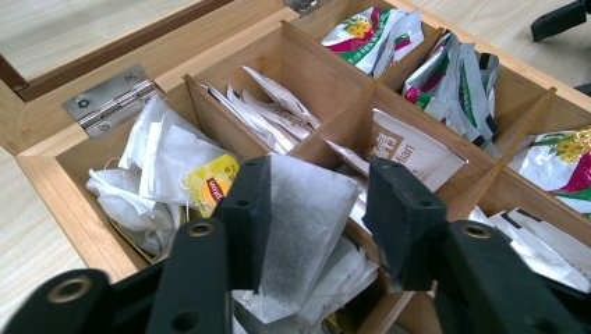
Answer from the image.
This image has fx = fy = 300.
Measured in 3D, the distance from the white paper tea bag at (307,223) to the yellow-tagged tea bag at (212,184) is 5.5 centimetres.
The estimated depth of the white paper tea bag at (307,223) from the camera is 10.4 centimetres.
In this image, the depth of the yellow-tagged tea bag at (212,184) is roughly 13.8 centimetres.
The spot at pixel (505,219) lies at a distance from the spot at pixel (204,241) of about 14.2 centimetres.
As far as I can tell, the spot at pixel (505,219) is 14.2 centimetres from the camera.
The spot at pixel (133,106) and the spot at pixel (92,206) are 5.3 centimetres apart.
